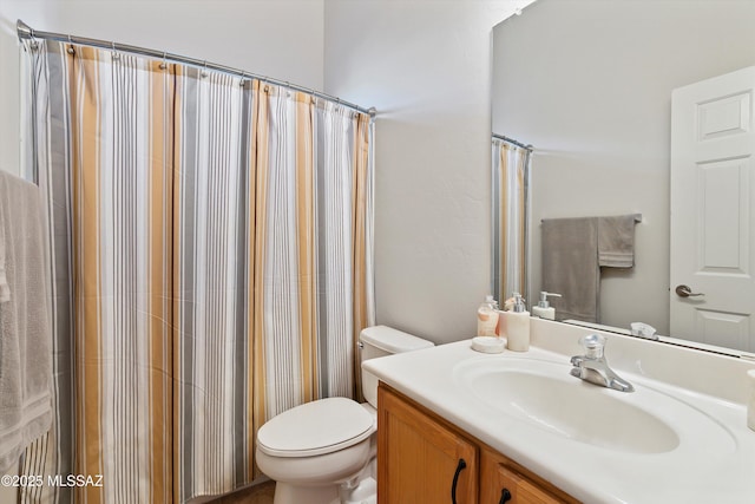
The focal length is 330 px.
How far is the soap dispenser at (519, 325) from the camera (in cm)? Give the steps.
Endpoints: (518, 292), (518, 351)
Real size: about 18.4 cm
Size in pixels = 351 - 292 = 59 px
Distance = focal length * real size / size in pixels = 330 * 18.4 / 59 = 102.9 cm
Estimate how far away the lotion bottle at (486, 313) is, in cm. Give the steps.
Endpoints: (488, 295), (488, 336)
Real size: about 13.8 cm
Size in pixels = 336 - 295 = 41 px
Distance = focal length * real size / size in pixels = 330 * 13.8 / 41 = 111.1 cm
